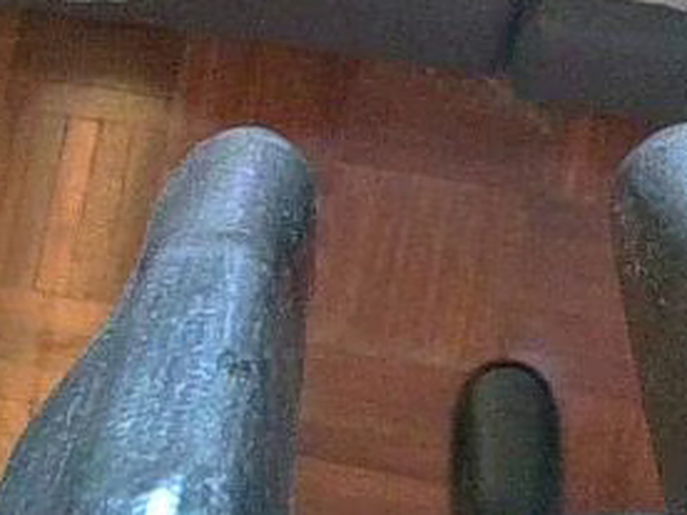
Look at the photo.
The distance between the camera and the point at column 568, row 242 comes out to 71.0 cm.
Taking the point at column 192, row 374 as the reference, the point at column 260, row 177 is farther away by 2.7 cm.
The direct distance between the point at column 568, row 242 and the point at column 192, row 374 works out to 66.8 cm.
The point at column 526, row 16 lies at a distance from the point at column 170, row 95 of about 35.2 cm.
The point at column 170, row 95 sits 75.5 cm from the camera.
